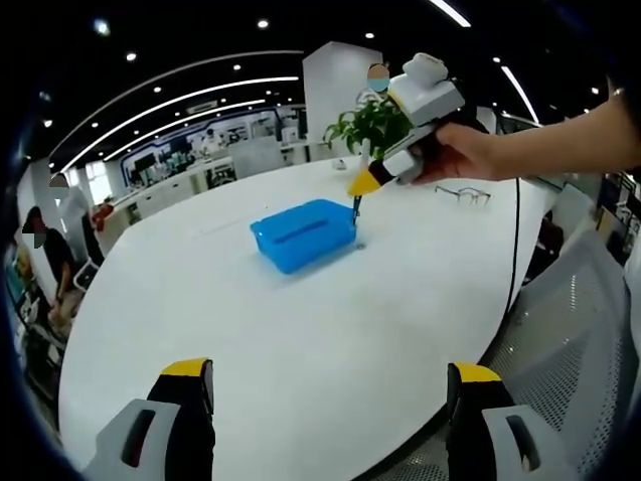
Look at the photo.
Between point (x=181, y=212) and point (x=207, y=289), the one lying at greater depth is point (x=181, y=212).
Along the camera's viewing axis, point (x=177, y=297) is 12 in out.
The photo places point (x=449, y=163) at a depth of 8 in.
